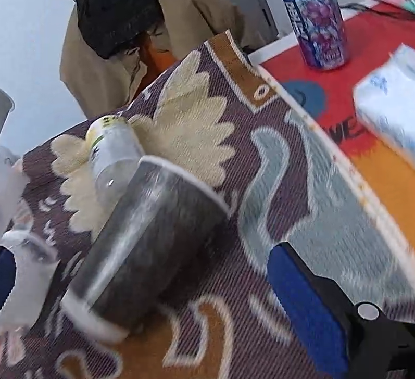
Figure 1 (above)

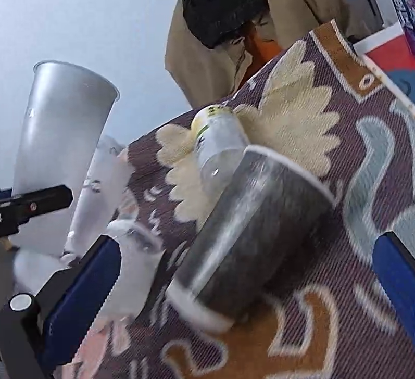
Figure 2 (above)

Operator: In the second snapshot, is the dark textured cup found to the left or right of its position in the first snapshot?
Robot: right
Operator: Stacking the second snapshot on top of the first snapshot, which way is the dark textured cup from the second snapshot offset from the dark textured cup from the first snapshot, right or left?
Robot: right
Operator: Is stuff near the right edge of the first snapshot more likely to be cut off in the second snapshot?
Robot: yes
